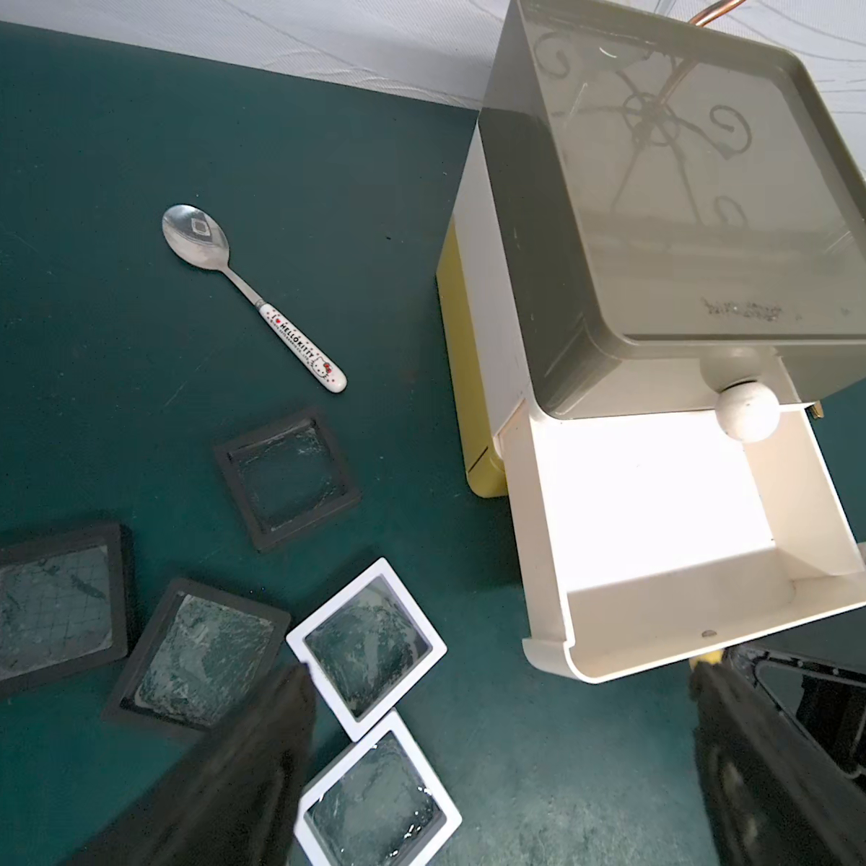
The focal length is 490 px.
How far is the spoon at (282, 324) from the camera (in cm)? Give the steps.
Actual size ≈ 17.6 cm
Edges: (167, 209), (345, 387)
Size in the image = sqrt((345 - 167)^2 + (387 - 209)^2) = 252 px
Distance from the camera = focal length * actual size / size in the image = 490 * 17.6 / 252 = 34.2 cm
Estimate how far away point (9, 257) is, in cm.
31.9
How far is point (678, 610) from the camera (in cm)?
28.2
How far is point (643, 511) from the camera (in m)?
0.301
